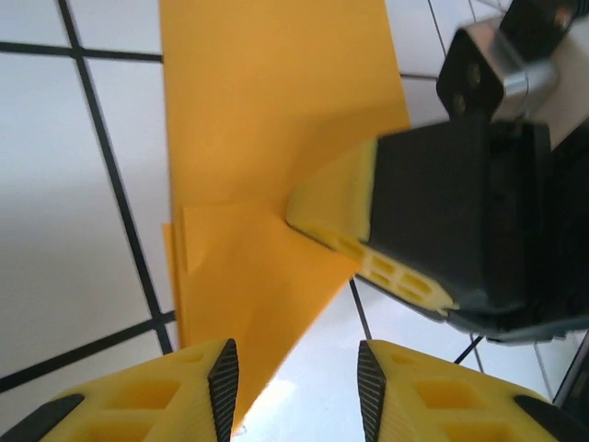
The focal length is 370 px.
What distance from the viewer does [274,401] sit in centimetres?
15.1

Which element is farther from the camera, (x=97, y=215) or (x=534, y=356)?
(x=534, y=356)

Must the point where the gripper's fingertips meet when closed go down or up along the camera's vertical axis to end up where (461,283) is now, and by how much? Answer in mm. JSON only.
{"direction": "up", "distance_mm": 18}

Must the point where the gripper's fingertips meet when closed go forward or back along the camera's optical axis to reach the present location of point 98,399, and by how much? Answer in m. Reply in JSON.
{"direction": "back", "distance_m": 0.030}

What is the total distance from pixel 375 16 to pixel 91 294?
25.3cm

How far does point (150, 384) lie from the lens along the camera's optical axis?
0.072 meters

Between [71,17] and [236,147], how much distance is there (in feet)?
0.247

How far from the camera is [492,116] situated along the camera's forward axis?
0.147m

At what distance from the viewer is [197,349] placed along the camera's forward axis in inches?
3.33

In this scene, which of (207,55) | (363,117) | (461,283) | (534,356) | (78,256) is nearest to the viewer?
(461,283)

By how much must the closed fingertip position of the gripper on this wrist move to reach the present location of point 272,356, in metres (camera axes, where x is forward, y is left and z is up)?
(0.050, 0.009, -0.019)

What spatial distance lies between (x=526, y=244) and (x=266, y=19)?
163 millimetres

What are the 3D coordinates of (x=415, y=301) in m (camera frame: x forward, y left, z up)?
(0.132, -0.044, -0.028)

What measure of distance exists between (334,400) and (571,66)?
0.548 feet

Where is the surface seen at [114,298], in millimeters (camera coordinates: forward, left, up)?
(121, 60, -25)

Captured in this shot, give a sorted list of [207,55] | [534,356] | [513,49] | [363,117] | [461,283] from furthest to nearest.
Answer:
1. [534,356]
2. [363,117]
3. [207,55]
4. [513,49]
5. [461,283]

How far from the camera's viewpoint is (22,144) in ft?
0.373

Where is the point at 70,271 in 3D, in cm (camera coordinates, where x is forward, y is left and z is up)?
(11.5, 7.1, -1.5)

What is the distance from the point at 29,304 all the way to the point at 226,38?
0.137 meters

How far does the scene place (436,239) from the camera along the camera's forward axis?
3.96 inches

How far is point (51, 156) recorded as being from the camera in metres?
0.118

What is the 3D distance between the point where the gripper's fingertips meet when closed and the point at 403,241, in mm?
43

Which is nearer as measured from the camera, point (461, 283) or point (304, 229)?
point (461, 283)

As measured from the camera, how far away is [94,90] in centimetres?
13.0

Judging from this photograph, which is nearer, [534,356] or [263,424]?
[263,424]

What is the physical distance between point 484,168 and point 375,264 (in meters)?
0.043

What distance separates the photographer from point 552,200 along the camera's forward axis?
0.107 meters
